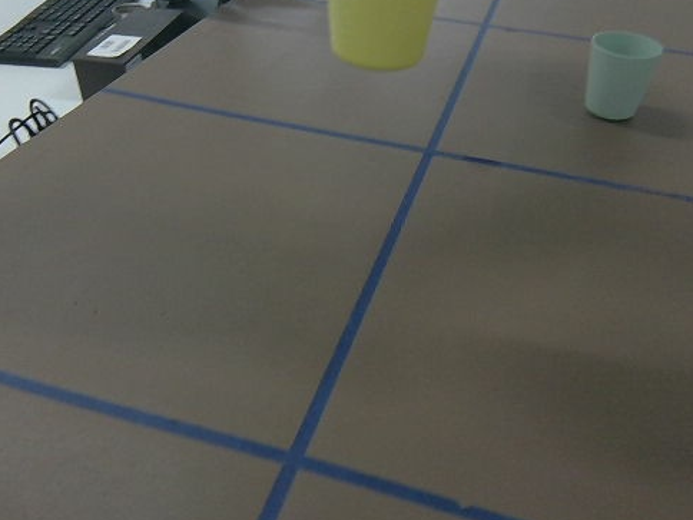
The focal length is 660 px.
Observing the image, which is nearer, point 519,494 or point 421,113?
point 519,494

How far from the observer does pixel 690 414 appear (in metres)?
0.443

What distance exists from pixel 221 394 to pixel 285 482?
0.261 feet

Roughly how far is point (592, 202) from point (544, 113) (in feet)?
0.590

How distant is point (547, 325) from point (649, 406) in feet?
0.296

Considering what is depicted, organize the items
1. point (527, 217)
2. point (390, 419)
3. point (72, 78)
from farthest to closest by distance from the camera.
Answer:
point (72, 78) > point (527, 217) > point (390, 419)

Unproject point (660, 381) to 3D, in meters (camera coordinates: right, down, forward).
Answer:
(0.221, 0.085, 0.464)

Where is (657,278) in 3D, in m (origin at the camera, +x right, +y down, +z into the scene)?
(0.260, 0.016, 0.549)

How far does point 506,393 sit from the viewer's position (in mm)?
454

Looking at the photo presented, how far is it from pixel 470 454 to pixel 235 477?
0.471 feet

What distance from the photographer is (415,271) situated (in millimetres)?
548

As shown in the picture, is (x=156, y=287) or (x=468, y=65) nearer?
(x=156, y=287)

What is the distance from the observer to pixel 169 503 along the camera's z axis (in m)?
0.389

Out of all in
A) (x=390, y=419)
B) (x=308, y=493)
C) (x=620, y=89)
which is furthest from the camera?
(x=620, y=89)

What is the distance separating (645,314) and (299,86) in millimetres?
484

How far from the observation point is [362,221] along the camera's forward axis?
601mm

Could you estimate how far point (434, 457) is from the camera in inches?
16.34

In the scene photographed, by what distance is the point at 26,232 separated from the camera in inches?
22.68

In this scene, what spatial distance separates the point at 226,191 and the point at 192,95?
0.211 m

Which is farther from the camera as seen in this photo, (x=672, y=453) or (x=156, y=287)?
(x=156, y=287)

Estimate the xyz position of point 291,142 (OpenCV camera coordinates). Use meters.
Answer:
(-0.059, -0.125, 0.705)

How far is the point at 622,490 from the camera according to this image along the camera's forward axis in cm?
39.9

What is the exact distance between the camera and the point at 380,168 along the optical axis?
0.669 metres
